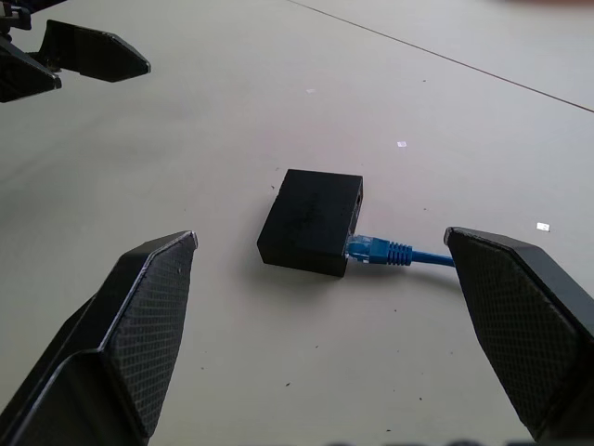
How far does the small black box @ (311, 224) lie from the point of view of this shot? about 18.5cm
The surface at (389, 313) vs the surface at (361, 189), which is nearer the lens? the surface at (389, 313)
If you measured from the camera, how much farther would the surface at (204, 360) be than the surface at (507, 278)? about 9.0cm
What depth would a depth sensor at the camera report for the surface at (385, 367)? about 14.7cm
Which is further into the scene, the surface at (497, 353) or the surface at (253, 171)? the surface at (253, 171)
